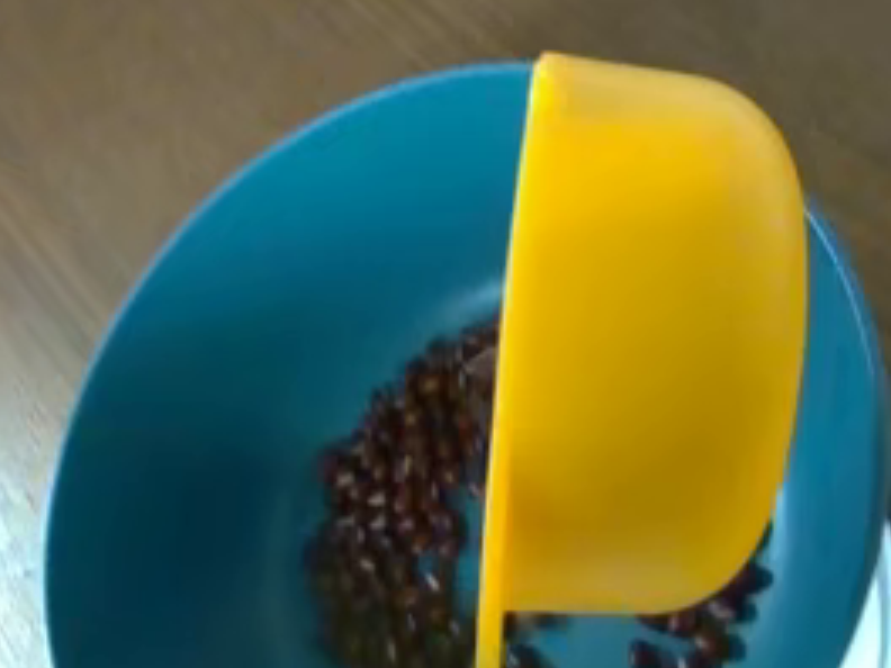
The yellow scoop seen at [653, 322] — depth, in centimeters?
Roughly 10 cm from the viewpoint.
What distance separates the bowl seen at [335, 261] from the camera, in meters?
Depth: 0.27 m.
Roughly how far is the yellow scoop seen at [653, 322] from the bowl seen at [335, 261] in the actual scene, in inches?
About 7 in, straight-line.
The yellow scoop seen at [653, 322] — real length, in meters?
0.05 m, roughly.
